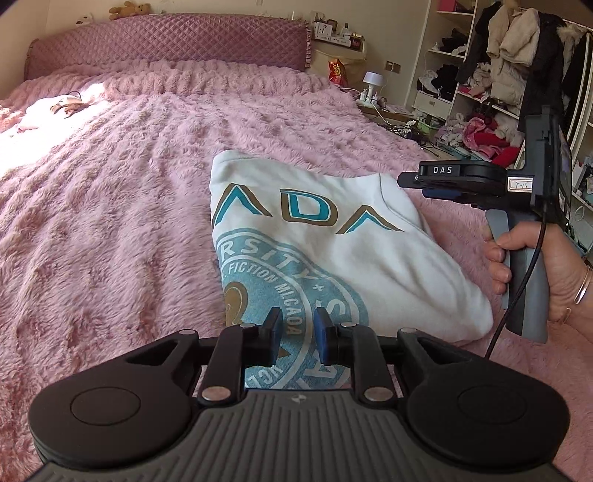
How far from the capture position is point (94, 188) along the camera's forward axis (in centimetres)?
33.0

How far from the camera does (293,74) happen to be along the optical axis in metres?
1.30

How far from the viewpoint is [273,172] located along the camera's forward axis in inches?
14.84

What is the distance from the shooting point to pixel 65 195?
1.008ft

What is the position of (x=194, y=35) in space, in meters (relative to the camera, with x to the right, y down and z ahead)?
(-0.667, -1.362, 1.294)

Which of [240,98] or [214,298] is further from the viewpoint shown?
[240,98]

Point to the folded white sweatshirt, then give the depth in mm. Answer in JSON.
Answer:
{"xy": [334, 241], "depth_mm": 274}

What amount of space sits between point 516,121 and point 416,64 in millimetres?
1200

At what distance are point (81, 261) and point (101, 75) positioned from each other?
1636 mm

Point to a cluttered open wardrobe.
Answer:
[519, 74]

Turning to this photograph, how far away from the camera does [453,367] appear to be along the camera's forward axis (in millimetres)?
63

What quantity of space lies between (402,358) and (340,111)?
1.15 metres

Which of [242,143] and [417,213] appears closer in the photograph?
[417,213]

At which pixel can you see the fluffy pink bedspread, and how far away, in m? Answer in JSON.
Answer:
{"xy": [119, 208], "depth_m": 0.303}

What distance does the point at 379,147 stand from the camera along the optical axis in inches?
27.54

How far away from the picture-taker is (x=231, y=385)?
64 mm

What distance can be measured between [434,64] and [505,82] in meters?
1.00

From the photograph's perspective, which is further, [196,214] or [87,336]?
[196,214]

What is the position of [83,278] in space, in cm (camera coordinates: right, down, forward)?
(-20.7, 2.9, 20.7)

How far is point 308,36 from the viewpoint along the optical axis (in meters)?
1.53
